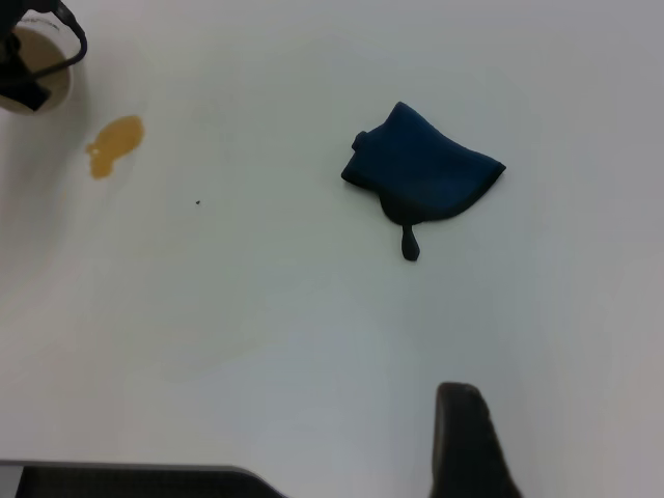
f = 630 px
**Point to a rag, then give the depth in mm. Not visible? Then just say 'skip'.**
column 425, row 172, 585 millimetres

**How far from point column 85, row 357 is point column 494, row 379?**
Approximately 329 millimetres

